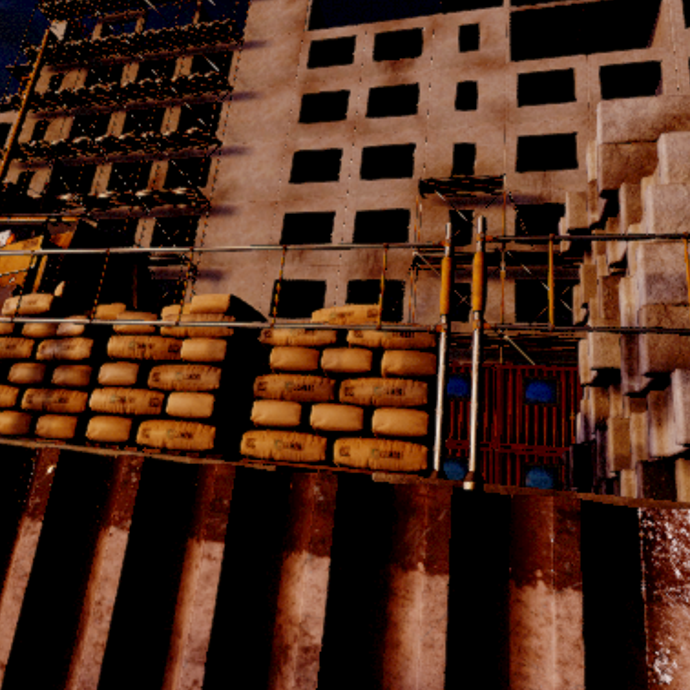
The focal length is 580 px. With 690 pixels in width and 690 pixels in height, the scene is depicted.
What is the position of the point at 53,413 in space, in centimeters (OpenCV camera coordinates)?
(-228, 53, 446)

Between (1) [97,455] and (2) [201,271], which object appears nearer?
(1) [97,455]

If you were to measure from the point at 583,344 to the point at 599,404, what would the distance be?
51 cm

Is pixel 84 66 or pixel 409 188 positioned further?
pixel 84 66

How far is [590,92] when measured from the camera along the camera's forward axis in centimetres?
3004

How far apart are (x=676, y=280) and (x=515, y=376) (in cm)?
1559

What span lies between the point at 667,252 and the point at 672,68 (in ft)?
107

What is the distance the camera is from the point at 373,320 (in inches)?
166

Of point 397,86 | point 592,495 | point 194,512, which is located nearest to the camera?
point 592,495

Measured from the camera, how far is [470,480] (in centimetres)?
277

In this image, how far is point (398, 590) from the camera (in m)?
2.55

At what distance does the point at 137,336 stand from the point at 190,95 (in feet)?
118

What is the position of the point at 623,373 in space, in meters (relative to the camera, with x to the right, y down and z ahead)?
(1.72, 0.17, 3.73)

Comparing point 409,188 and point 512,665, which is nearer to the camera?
point 512,665

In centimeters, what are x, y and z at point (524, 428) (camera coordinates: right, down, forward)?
(535, 247, 1793)

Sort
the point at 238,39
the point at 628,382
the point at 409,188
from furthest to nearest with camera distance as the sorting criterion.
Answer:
1. the point at 238,39
2. the point at 409,188
3. the point at 628,382

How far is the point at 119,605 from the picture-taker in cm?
270

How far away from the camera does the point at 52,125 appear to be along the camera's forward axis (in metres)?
38.0

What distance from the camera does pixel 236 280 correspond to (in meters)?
31.1

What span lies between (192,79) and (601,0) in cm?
2336

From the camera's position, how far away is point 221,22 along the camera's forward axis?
35037 millimetres

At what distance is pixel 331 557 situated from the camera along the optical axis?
2559 millimetres

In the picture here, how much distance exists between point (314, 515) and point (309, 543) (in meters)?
0.12
